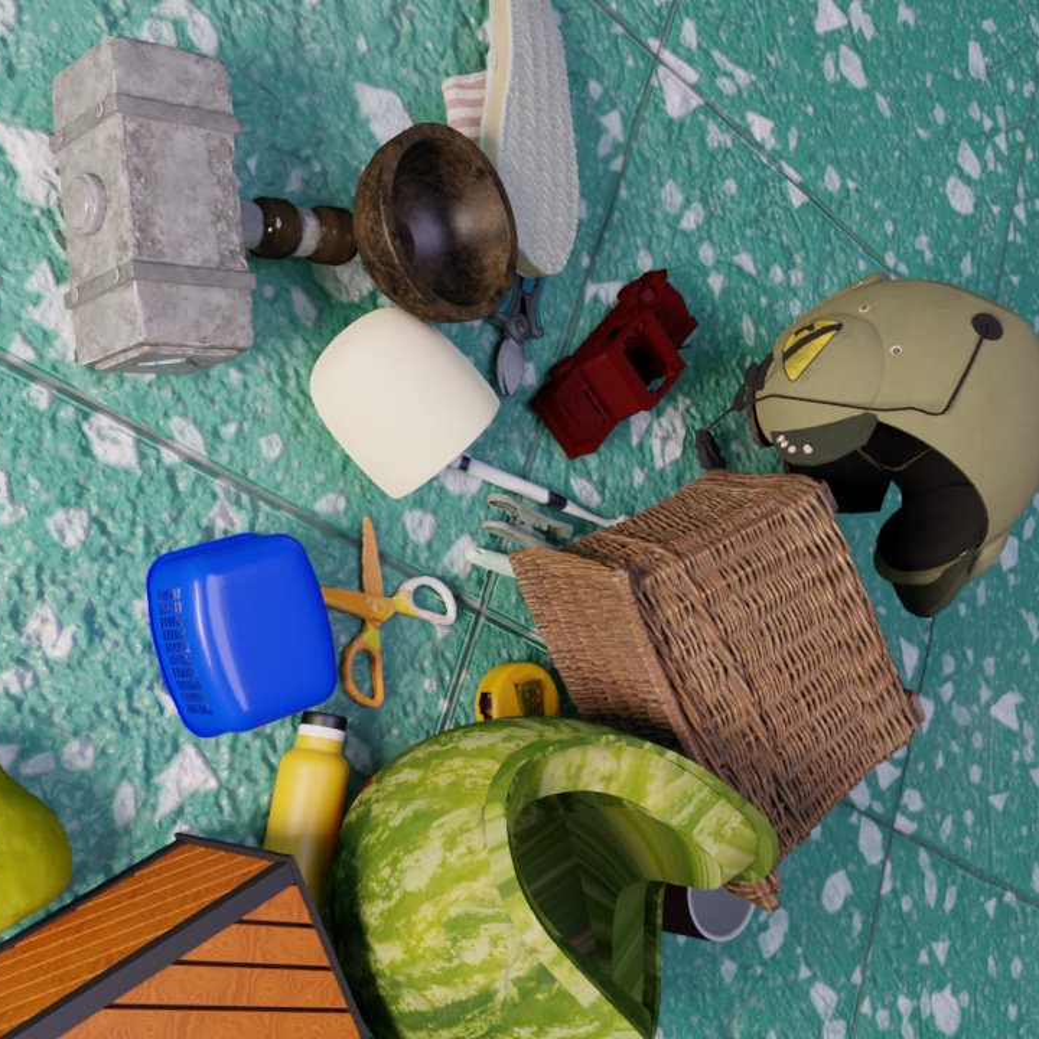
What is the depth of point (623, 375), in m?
0.972
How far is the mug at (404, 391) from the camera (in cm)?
85.5
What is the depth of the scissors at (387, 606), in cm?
87.4
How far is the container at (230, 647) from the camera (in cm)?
78.6
